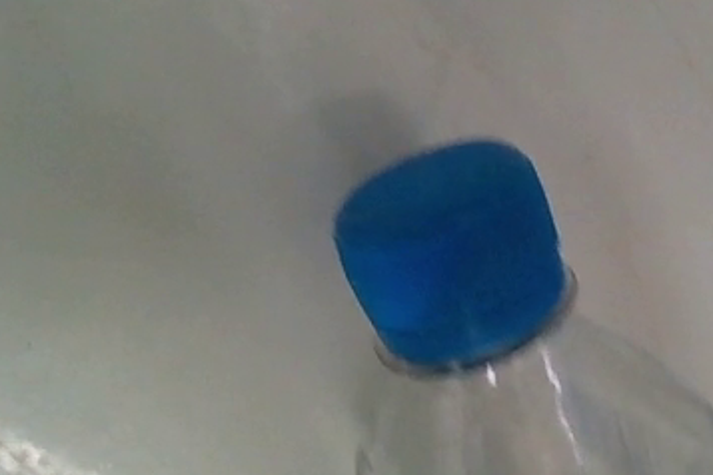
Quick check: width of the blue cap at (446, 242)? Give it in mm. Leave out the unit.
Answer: 28
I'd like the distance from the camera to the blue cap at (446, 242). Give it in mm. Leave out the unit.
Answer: 97
